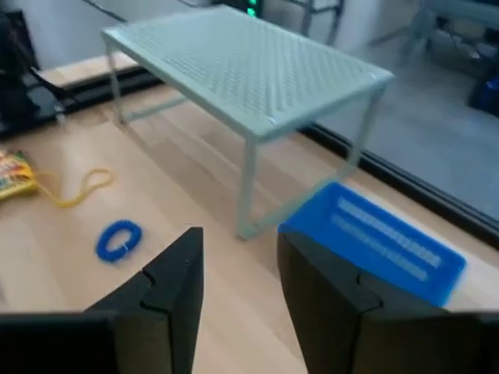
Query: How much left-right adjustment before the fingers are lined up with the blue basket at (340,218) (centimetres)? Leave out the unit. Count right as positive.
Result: +14.4
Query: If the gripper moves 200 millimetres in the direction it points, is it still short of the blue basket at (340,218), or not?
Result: Yes
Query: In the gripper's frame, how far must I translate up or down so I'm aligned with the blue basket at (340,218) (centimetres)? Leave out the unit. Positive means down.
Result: +12.7
